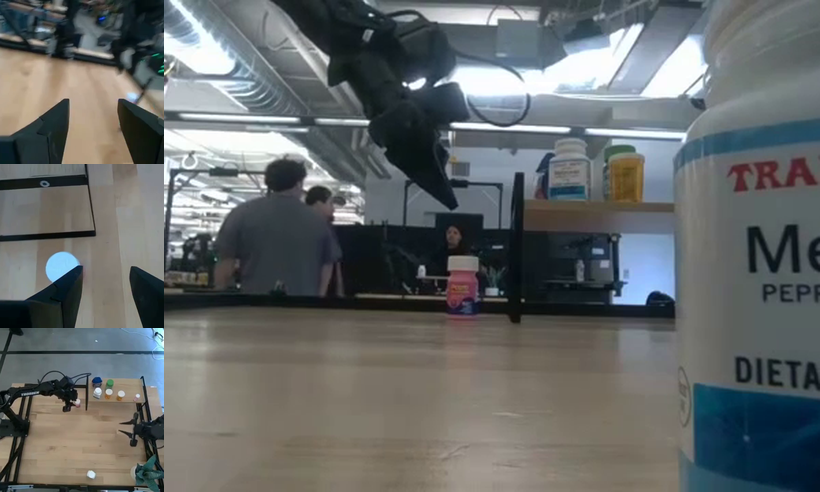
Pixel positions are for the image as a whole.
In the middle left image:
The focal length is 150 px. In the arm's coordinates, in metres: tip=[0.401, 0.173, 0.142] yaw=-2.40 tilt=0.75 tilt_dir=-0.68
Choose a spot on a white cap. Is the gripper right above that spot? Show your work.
White cap: pixel (62, 265)
Spot straight below the gripper: (111, 290)
Error right in the picture ≈ -0.053 m
Error up in the picture ≈ 0.021 m
Picture right, in the arm's axes = (cos(yaw), sin(yaw)) = (cos(-2.40), sin(-2.40)) = (-0.737, -0.675)
Picture up, in the arm's axes = (-sin(yaw), cos(yaw)) = (0.675, -0.737)
Move = error right * picture right + error up * picture up = -0.053 * (-0.737, -0.675) + 0.021 * (0.675, -0.737) = (0.053, 0.020) m
Target = tip + move = (0.401, 0.173) + (0.053, 0.020) = (0.454, 0.193) m
Distance to move = sqrt(0.053^2 + 0.020^2) = 0.057 m
Lined up (within 0.02 m)? 0.057 >= 0.02, so no
